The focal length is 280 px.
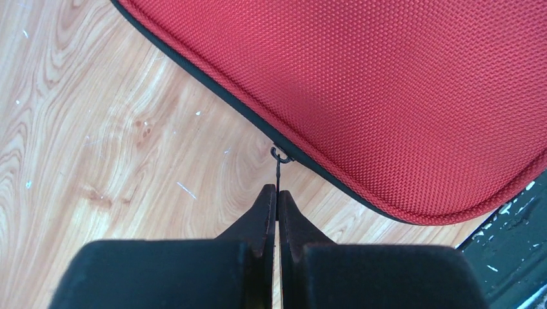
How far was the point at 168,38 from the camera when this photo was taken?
0.407 feet

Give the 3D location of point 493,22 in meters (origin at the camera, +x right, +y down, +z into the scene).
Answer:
(0.078, -0.050, 0.101)

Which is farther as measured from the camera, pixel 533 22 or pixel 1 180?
pixel 1 180

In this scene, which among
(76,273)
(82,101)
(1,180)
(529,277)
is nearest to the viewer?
(76,273)

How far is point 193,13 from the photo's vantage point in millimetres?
117

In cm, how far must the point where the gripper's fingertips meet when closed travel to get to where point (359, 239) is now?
11.9

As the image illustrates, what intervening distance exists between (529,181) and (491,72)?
0.046 meters

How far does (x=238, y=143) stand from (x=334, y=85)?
0.134 metres

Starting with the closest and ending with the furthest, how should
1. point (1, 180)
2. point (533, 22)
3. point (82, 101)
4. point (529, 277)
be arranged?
point (533, 22)
point (529, 277)
point (82, 101)
point (1, 180)

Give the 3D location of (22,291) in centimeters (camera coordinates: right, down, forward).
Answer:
(-29.4, 15.4, 31.7)

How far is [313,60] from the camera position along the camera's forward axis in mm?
110

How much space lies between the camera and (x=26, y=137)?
0.269 meters

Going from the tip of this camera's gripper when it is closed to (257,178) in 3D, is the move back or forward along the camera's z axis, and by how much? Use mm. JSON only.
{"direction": "forward", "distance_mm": 88}

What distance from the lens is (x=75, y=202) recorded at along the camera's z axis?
0.906ft

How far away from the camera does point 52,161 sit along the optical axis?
0.270 meters

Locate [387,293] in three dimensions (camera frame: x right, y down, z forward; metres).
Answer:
(0.012, 0.015, 0.031)

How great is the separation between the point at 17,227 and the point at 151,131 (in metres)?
0.203

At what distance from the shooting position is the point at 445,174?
4.48 inches

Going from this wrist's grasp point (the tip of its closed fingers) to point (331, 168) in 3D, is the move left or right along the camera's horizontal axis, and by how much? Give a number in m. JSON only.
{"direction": "right", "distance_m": 0.024}

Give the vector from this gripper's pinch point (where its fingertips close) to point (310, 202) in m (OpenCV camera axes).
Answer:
(0.028, 0.019, 0.084)

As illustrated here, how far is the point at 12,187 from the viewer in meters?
0.285

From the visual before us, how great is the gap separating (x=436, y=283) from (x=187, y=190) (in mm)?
242

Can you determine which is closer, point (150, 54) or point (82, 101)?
point (150, 54)

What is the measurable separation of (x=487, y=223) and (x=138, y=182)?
0.974ft

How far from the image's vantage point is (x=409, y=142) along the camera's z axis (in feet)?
0.373

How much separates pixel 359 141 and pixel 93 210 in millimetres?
276
